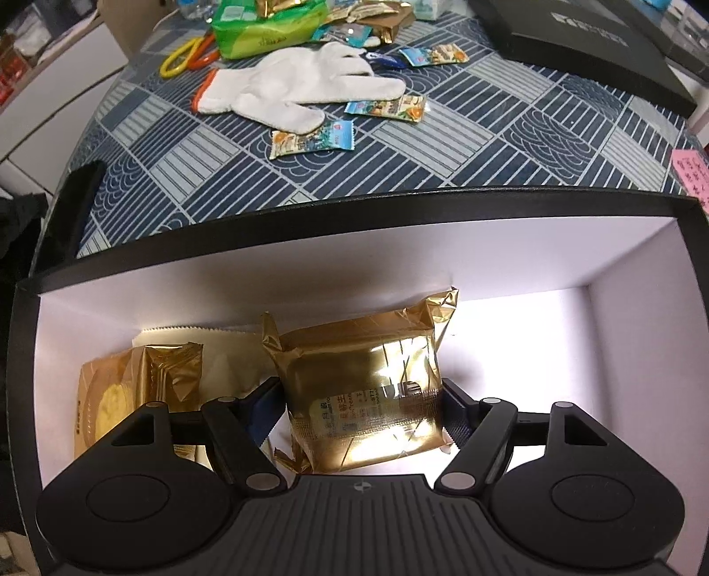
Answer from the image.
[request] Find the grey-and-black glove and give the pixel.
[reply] grey-and-black glove not found
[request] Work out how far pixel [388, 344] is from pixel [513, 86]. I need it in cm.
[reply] 29.9 centimeters
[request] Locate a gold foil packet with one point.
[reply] [359, 380]
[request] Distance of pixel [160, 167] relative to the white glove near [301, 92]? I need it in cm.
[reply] 14.9 centimeters
